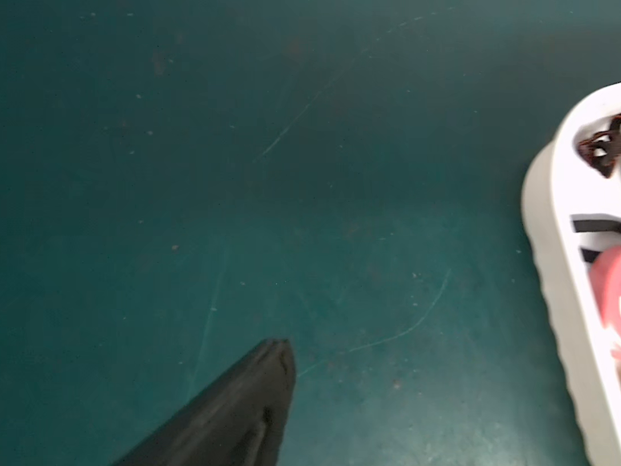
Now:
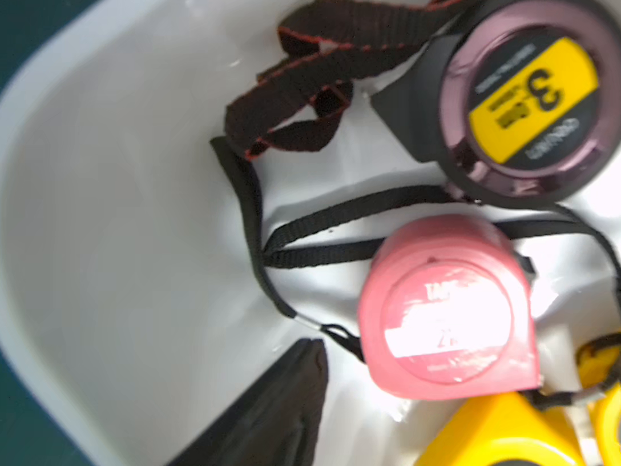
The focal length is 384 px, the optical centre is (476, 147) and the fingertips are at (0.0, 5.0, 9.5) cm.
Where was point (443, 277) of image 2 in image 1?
out of view
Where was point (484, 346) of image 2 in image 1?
out of view
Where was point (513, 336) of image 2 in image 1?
out of view
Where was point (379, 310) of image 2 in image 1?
[618, 282]
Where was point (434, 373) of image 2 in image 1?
out of view
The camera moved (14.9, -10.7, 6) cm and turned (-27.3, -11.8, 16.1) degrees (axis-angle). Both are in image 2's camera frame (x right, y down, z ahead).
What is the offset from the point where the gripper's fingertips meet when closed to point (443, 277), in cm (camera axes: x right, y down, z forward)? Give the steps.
Same point in image 1: out of view, so can't triangulate
Estimated depth ≈ 11.6 cm
Right of the camera ≈ -1.0 cm
Down from the camera ≈ 3.7 cm
From the fingertips = (right, down, depth) − fingertips = (-1.0, 3.7, 11.6) − (0.0, 5.0, 9.5) = (-1.0, -1.3, 2.1) cm
Between the fingers? no
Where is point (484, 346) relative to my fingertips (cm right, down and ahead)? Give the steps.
Same point in image 1: out of view, so can't triangulate
Estimated depth ≈ 11.9 cm
Right of the camera ≈ 0.2 cm
Down from the camera ≈ 5.8 cm
From the fingertips = (right, down, depth) − fingertips = (0.2, 5.8, 11.9) − (0.0, 5.0, 9.5) = (0.2, 0.8, 2.4) cm
Between the fingers? no
